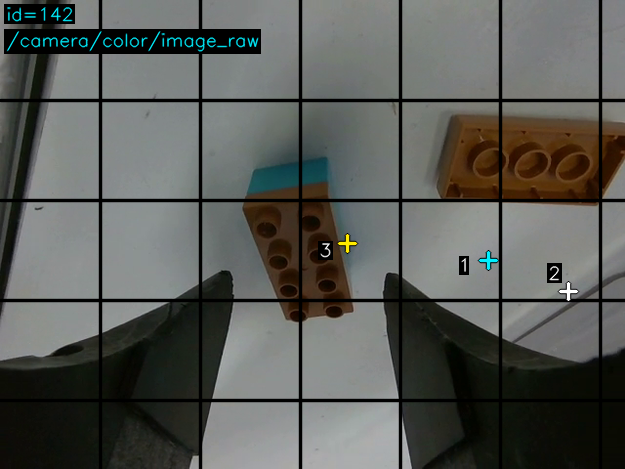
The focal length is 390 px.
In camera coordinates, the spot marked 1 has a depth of 18.8 cm.
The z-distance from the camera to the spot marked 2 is 20.1 cm.
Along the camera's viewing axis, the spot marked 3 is 18.4 cm out.
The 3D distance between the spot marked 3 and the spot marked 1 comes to 7.1 cm.
